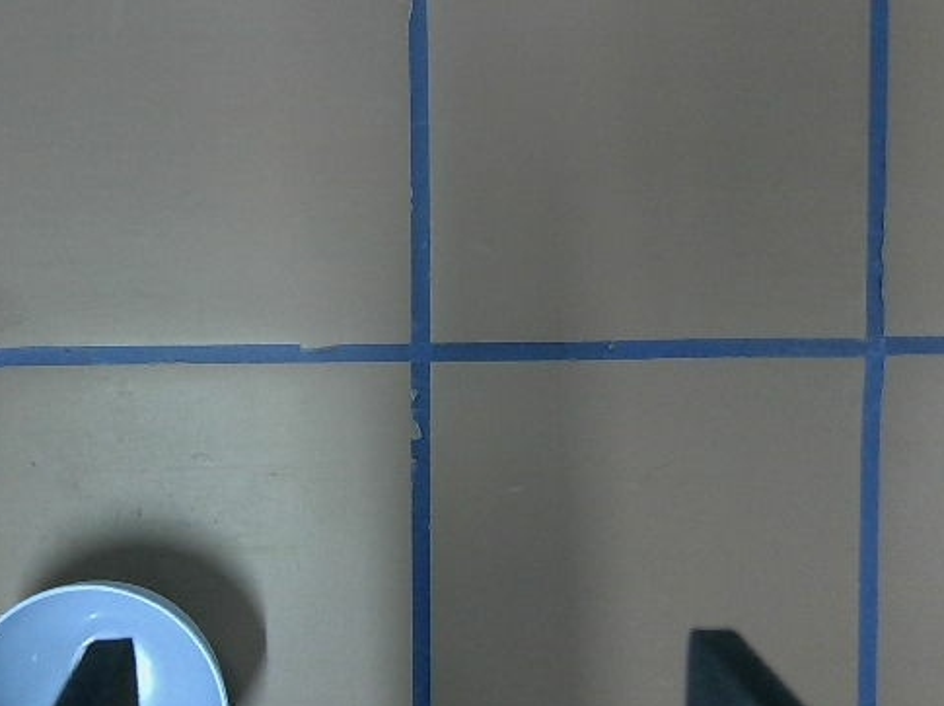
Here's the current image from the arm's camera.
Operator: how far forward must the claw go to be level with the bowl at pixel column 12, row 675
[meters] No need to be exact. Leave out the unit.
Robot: 0.29
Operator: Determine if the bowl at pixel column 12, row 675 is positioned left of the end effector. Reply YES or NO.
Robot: YES
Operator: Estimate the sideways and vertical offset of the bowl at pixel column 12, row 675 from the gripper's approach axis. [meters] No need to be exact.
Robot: 0.18 to the left, 0.15 down
